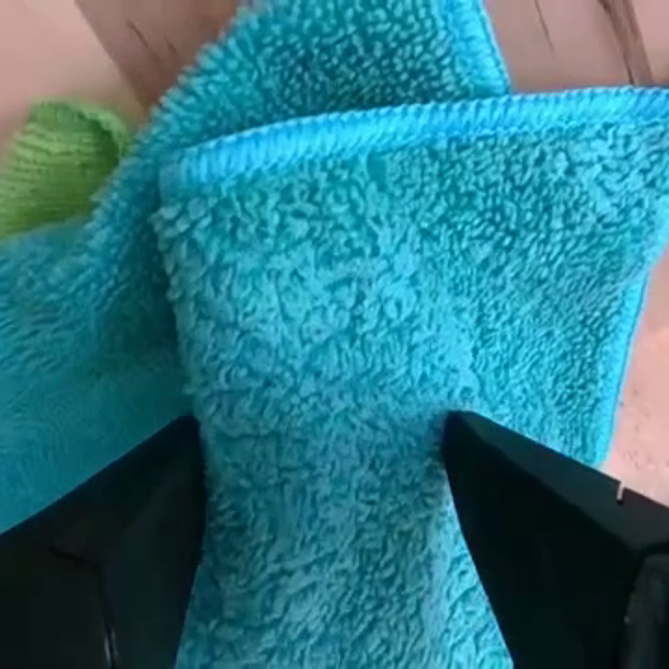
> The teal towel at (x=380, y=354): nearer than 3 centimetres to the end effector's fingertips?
yes
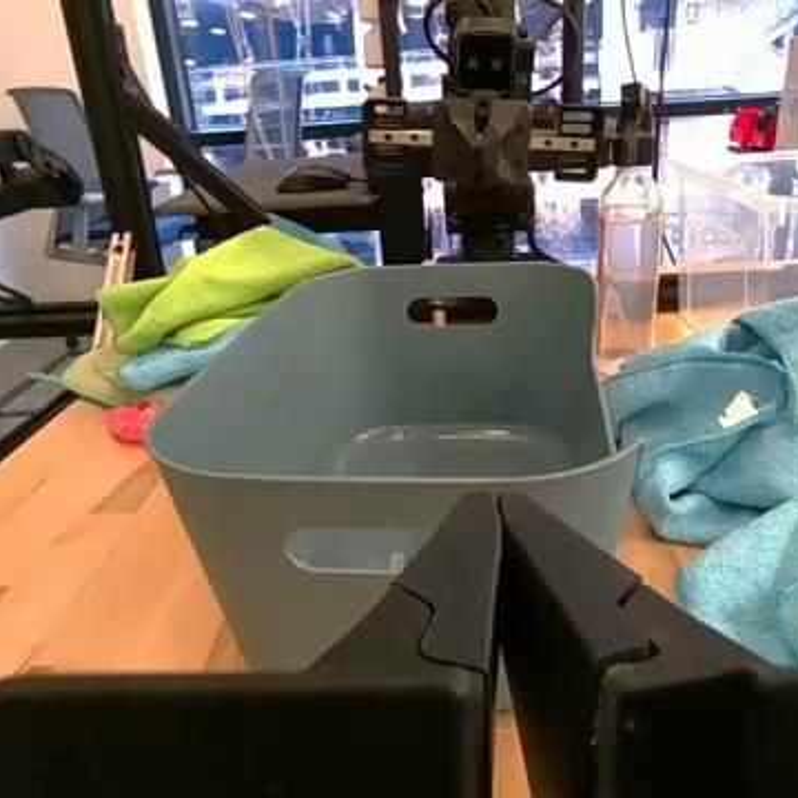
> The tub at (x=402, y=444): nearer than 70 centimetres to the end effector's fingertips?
yes
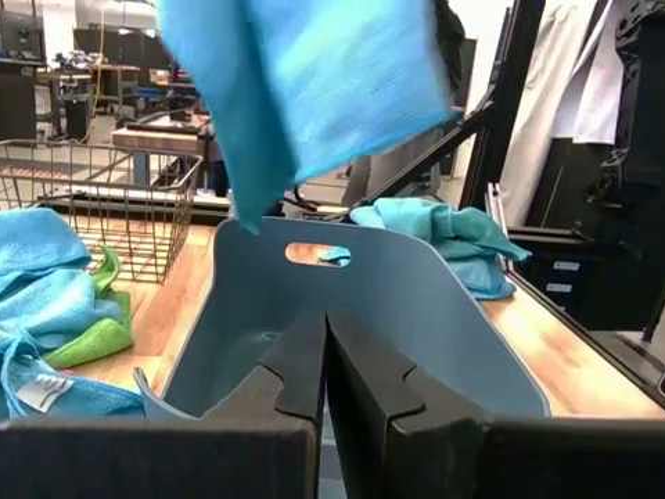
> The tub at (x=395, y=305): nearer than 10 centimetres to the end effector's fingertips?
no
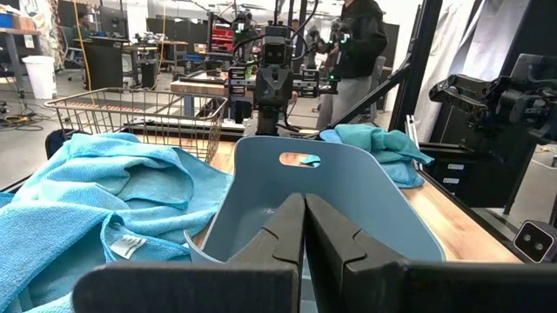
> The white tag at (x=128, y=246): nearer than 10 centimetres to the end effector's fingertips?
no
